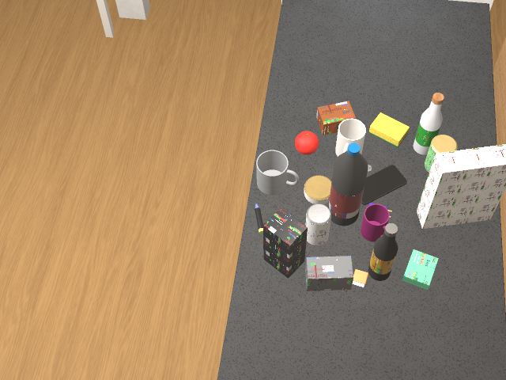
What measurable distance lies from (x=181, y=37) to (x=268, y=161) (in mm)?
1694

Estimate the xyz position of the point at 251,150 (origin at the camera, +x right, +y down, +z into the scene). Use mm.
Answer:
(-9, -179, 3183)

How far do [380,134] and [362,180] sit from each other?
1.196ft

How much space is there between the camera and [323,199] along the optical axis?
2017 mm

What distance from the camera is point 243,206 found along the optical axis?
3023mm

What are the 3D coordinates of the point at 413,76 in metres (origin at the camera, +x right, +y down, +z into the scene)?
(0.518, -0.367, 2.303)

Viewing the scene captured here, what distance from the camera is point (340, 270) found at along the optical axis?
184.8cm

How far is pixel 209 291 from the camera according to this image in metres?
2.81

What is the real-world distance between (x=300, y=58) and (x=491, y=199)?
2.627 ft

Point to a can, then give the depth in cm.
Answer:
(318, 189), 203.2 cm

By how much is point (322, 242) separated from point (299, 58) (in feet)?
2.30

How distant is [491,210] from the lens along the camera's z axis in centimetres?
196.0

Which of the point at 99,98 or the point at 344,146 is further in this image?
the point at 99,98

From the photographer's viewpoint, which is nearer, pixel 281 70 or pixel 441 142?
pixel 441 142

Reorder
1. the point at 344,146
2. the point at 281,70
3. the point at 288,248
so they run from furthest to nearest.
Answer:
1. the point at 281,70
2. the point at 344,146
3. the point at 288,248

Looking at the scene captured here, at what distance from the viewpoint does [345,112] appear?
2.16m

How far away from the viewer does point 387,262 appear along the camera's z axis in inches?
71.69

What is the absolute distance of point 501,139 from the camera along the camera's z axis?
8.252 ft
